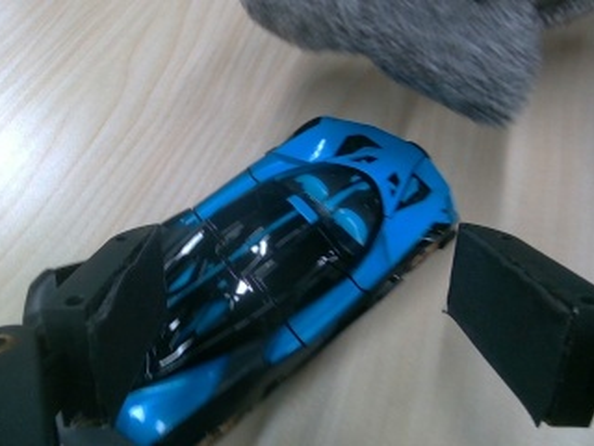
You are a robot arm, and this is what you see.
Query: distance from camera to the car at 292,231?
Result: 4.8 inches
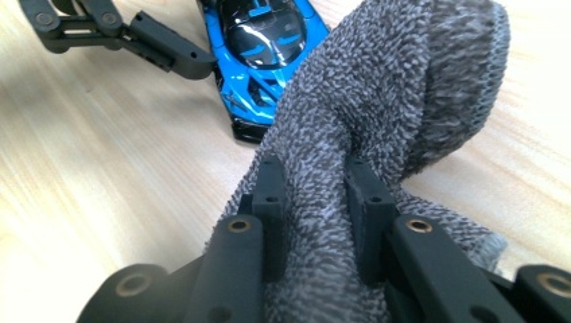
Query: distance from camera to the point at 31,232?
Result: 5.8 inches
